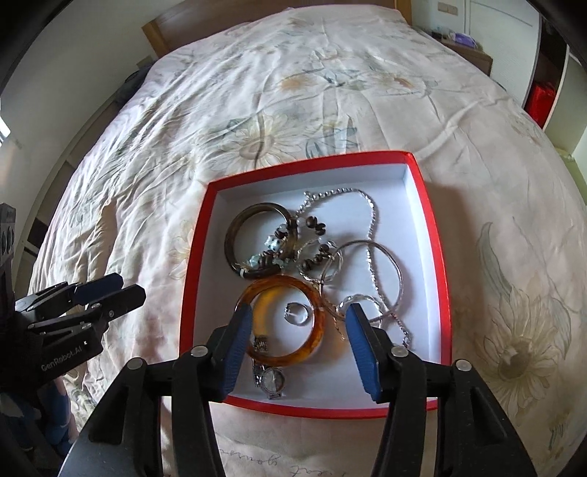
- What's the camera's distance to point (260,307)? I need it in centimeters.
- Around 19.5 cm
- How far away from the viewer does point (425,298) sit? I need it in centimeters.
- Around 15.9 cm
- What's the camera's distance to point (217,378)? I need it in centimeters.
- Around 6.5 cm
